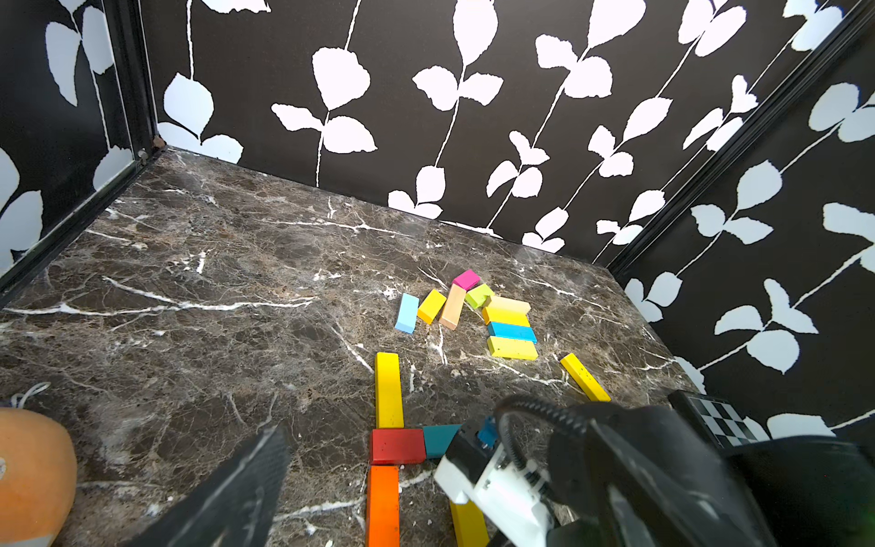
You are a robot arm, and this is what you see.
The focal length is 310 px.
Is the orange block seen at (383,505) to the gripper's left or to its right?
Left.
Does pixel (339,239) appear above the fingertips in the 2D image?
Yes.
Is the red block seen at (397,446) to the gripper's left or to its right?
Left.
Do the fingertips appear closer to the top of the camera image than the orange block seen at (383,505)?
Yes.
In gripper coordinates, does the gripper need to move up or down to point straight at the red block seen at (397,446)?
In the gripper's own frame, the vertical direction toward the red block seen at (397,446) is down.
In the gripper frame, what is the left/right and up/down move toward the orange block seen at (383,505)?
Move the gripper 4.4 centimetres to the left and 23.5 centimetres down.
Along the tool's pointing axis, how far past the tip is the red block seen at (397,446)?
Roughly 15.2 centimetres ahead of the tips.
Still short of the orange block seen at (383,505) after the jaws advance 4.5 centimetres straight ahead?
yes
